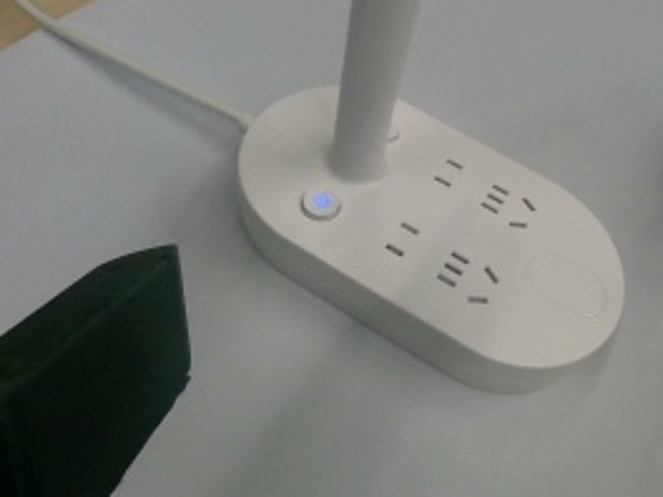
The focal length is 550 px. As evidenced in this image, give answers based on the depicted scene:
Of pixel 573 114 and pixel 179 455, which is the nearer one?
pixel 179 455

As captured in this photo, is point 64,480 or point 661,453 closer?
point 64,480

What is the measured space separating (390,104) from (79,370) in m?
0.16

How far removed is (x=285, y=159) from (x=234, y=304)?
66 mm

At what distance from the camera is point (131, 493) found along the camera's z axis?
7.81 inches

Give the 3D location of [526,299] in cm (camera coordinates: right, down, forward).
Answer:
(7.8, 2.1, 21.2)

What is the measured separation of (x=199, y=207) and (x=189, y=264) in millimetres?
30

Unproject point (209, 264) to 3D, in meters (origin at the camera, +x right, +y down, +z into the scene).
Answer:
(-0.052, 0.007, 0.245)

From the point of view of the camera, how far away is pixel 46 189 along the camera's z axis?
0.26 m

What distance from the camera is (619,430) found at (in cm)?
21.9

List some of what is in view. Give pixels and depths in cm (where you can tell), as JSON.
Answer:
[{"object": "small round button", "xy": [322, 202], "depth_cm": 22.7}, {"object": "white cord", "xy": [76, 41]}]

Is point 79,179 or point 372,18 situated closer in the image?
point 372,18

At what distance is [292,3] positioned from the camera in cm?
34.4

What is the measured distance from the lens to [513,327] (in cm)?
20.5

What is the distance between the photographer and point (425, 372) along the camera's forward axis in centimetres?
22.6

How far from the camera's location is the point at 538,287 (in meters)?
0.21

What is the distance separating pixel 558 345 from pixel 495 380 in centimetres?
2.8

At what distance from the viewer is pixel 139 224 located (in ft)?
0.83
